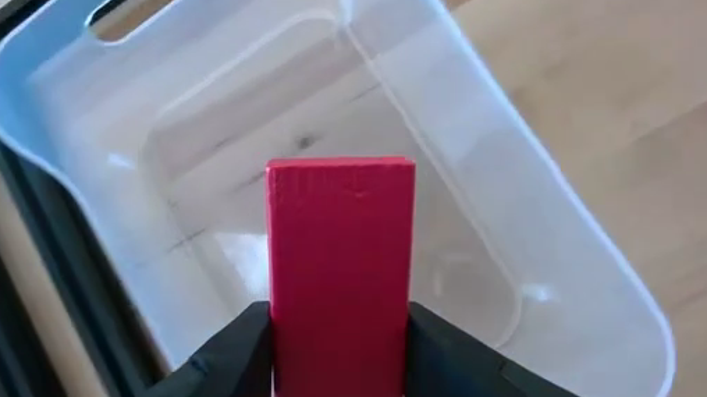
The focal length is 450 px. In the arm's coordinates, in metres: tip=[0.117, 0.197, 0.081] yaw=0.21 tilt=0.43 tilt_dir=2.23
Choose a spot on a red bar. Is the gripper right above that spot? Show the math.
Red bar: at (343, 291)
Going straight down, the gripper lands at: (338, 326)
Gap right in the picture: about 0.003 m
Gap up in the picture: about 0.009 m
Picture right, in the arm's axes = (cos(yaw), sin(yaw)) = (cos(0.21), sin(0.21)) = (0.978, 0.208)
Picture up, in the arm's axes = (-sin(yaw), cos(yaw)) = (-0.208, 0.978)
Move = gap right * picture right + gap up * picture up = 0.003 * (0.978, 0.208) + 0.009 * (-0.208, 0.978) = (0.001, 0.009) m
Goal = tip + move = (0.117, 0.197) + (0.001, 0.009) = (0.118, 0.206) m
Distance to move = sqrt(0.001^2 + 0.009^2) = 0.009 m
Lined up (within 0.02 m)? 0.009 < 0.02, so yes
